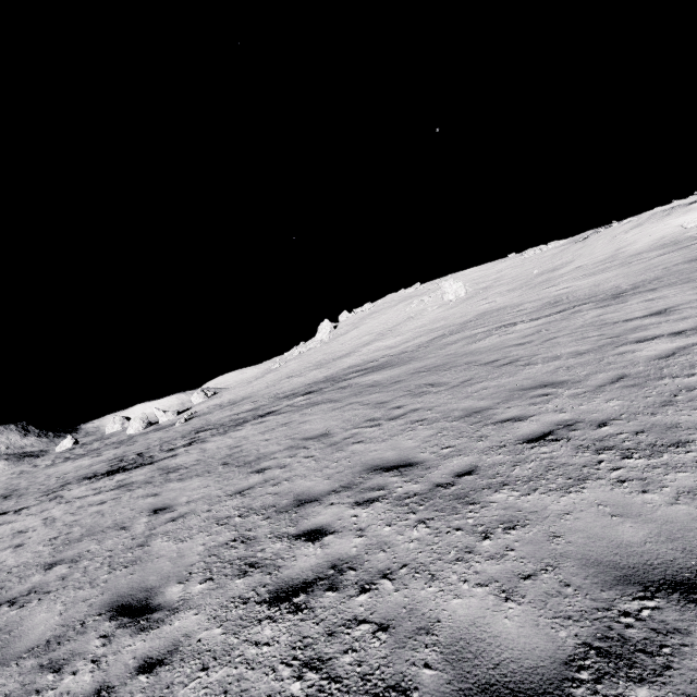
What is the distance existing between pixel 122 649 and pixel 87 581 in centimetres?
264

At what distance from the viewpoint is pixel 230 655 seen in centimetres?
311

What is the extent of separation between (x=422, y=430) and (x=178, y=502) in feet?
19.1

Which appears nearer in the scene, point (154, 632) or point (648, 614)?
point (648, 614)

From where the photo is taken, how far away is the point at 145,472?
521 inches

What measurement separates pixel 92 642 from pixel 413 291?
184 ft

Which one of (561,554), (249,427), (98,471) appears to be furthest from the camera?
(98,471)

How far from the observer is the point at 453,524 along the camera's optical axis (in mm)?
3930

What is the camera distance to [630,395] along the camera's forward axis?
5.79m

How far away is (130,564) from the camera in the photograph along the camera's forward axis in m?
5.62

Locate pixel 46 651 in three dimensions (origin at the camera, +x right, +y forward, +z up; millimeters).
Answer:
(-3499, 4035, -3512)

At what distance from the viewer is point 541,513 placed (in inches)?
143

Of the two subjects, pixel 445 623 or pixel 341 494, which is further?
pixel 341 494

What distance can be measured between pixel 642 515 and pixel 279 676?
134 inches

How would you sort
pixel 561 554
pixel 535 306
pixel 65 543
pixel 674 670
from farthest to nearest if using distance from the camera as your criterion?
pixel 535 306 > pixel 65 543 > pixel 561 554 > pixel 674 670

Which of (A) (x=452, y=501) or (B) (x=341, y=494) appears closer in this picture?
(A) (x=452, y=501)

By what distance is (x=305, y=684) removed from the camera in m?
2.60

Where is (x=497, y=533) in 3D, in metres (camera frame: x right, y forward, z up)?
(1.52, 3.55, -1.88)

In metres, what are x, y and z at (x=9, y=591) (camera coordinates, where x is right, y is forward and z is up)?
(-5.95, 6.12, -4.27)

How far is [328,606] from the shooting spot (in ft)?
10.9

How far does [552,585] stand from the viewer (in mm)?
2750

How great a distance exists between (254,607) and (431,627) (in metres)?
1.94

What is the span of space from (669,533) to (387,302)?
56.7 meters
